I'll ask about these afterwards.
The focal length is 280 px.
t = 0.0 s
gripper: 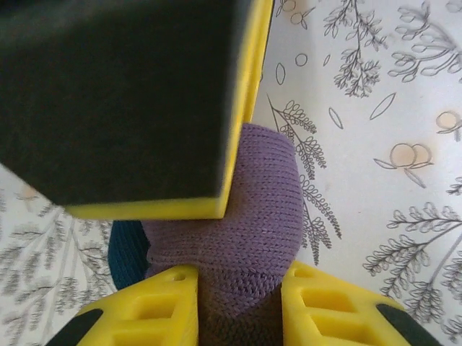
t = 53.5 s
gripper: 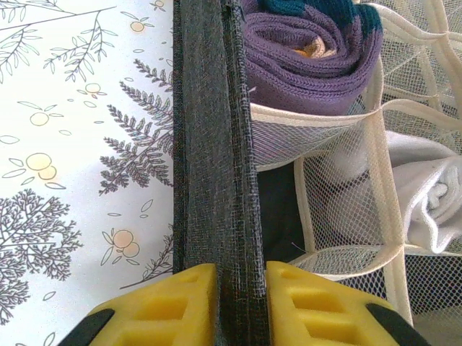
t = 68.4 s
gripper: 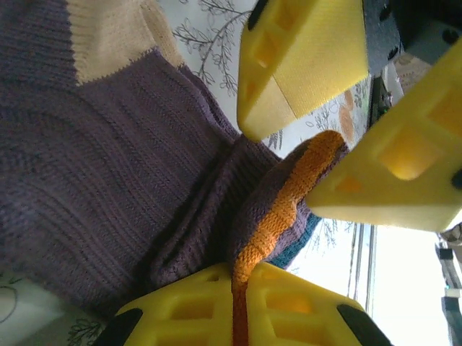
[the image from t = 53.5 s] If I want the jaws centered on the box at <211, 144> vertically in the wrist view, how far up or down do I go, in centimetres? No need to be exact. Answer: up by 3
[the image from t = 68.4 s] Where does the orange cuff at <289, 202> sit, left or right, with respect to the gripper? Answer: right
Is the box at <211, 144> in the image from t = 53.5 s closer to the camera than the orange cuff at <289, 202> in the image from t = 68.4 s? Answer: No.
